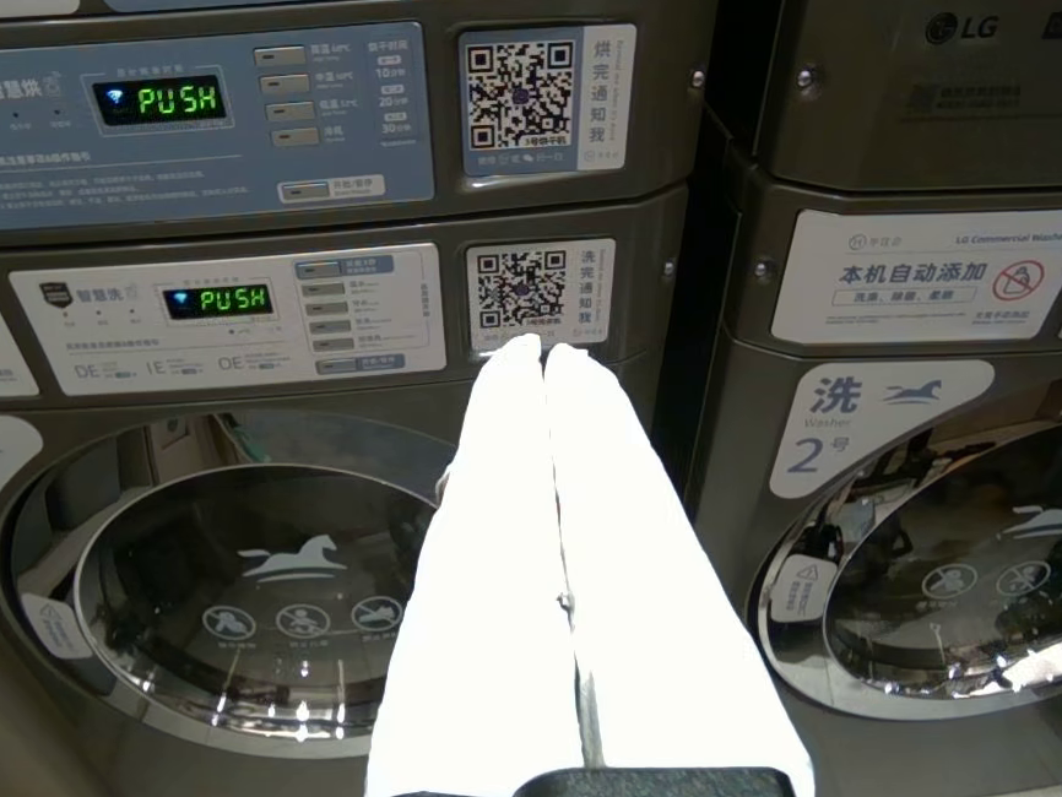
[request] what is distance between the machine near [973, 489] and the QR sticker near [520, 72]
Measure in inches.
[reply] approximately 22.8 in
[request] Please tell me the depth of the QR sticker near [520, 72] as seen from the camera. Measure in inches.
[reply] approximately 18.2 in
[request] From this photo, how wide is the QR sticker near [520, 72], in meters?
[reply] approximately 0.063 m
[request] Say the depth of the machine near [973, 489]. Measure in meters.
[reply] approximately 0.737 m
